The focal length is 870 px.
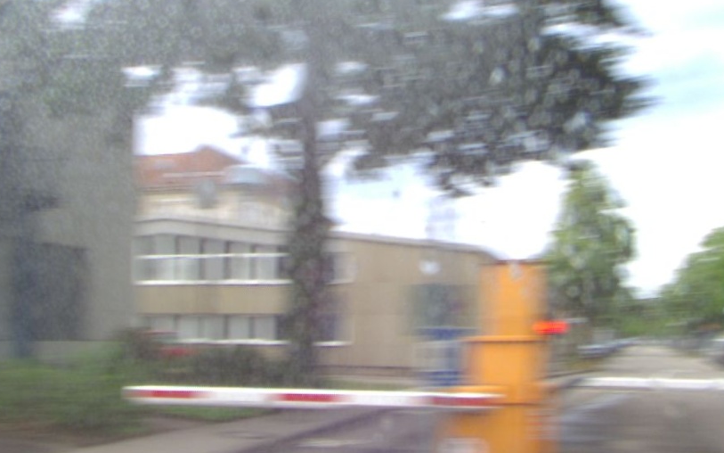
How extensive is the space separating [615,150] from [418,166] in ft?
18.2

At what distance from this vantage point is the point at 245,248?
127 ft

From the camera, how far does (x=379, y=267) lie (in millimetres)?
36014

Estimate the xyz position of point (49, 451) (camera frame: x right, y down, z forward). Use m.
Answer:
(-3.71, 2.55, 10.13)

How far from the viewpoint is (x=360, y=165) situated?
2424 cm

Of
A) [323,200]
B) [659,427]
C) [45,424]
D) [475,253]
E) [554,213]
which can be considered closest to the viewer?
[45,424]

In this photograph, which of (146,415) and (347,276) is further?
(347,276)

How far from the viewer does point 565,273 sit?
42.5 meters

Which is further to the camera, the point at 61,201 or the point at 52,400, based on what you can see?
the point at 61,201

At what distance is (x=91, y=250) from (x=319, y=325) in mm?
8180

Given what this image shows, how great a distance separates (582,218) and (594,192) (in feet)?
10.4

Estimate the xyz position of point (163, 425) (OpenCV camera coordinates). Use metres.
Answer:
(-2.96, 2.84, 12.75)

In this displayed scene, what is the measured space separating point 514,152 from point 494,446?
1611 cm

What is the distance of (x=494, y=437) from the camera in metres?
5.46

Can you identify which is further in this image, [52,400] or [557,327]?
[52,400]

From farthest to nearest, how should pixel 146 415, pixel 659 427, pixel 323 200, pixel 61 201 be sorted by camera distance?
1. pixel 61 201
2. pixel 323 200
3. pixel 659 427
4. pixel 146 415

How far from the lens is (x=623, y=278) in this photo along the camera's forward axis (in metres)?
47.9

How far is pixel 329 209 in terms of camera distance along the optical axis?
18.0 metres

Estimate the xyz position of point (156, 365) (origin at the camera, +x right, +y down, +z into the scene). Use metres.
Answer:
(-4.05, 2.60, 16.97)

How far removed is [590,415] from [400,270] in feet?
62.9

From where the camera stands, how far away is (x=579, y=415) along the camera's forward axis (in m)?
16.9

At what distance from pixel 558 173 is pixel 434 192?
11.1 feet

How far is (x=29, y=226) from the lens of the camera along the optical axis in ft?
63.5
